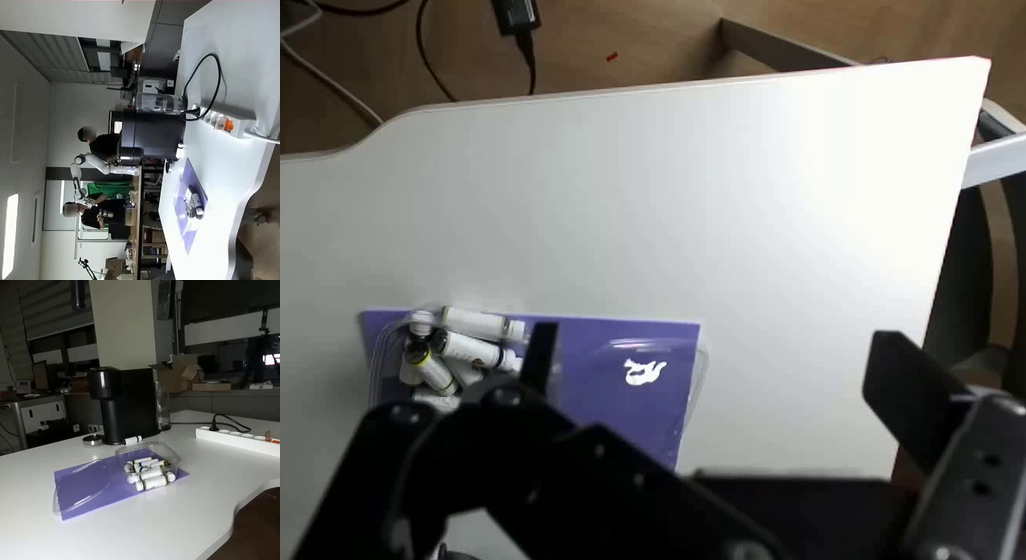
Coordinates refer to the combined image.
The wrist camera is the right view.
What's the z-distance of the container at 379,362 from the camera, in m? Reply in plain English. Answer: The photo places the container at 379,362 at a depth of 0.547 m.
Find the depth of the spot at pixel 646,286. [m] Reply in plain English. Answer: The distance from the camera to the spot at pixel 646,286 comes out to 0.549 m.
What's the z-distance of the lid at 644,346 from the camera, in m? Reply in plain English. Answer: The lid at 644,346 sits 0.582 m from the camera.
